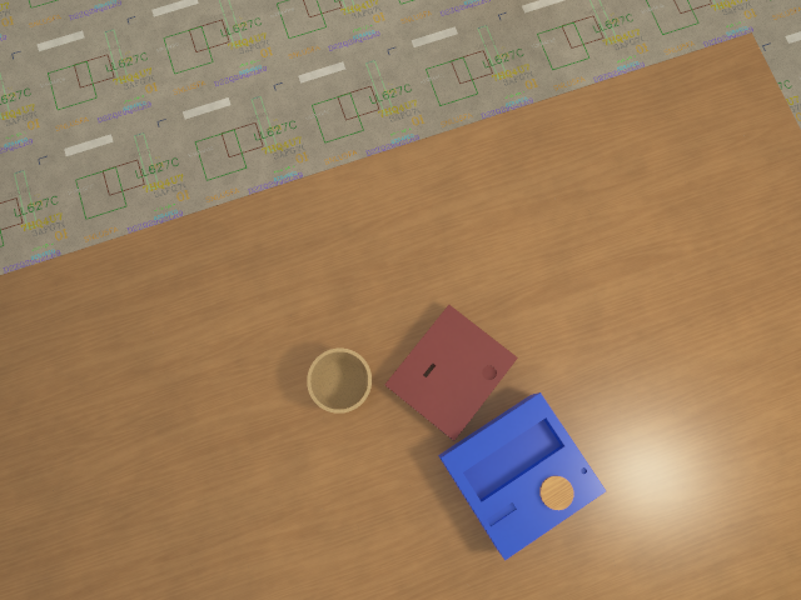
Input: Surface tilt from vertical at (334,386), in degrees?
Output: approximately 90°
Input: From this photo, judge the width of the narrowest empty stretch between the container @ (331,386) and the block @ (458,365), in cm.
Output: approximately 2 cm
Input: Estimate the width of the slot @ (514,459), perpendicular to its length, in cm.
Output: approximately 4 cm
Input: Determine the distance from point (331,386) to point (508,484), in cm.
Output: approximately 28 cm
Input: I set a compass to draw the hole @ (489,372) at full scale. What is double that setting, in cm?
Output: approximately 2 cm
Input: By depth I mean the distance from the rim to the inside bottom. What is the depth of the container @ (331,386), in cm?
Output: approximately 5 cm
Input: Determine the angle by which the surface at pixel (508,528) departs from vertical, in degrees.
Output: approximately 90°
